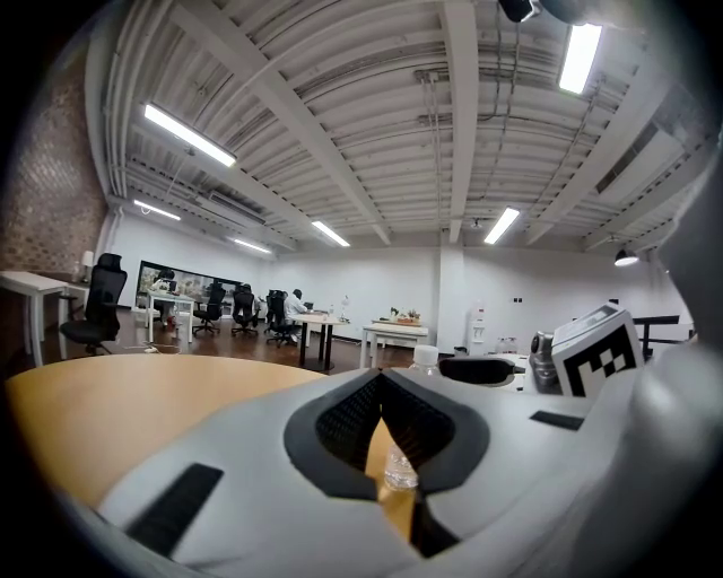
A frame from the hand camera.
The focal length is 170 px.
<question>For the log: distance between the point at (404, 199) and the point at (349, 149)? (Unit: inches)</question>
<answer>Approximately 52.0 in</answer>
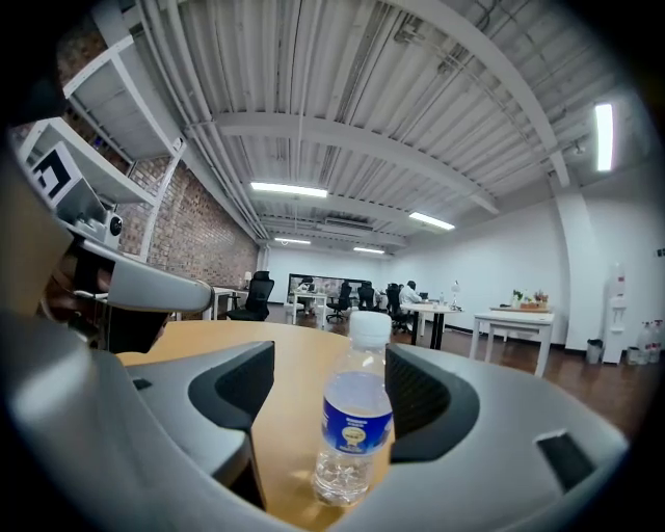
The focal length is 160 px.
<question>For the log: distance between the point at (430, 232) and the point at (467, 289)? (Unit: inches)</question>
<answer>Approximately 72.7 in</answer>
